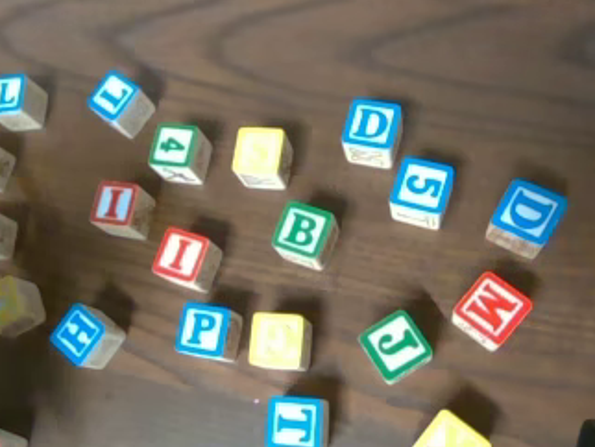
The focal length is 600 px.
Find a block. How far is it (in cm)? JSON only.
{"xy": [494, 309], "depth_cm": 31.5}
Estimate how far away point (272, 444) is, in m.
0.332
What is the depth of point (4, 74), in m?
0.490
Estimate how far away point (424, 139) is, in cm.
37.9
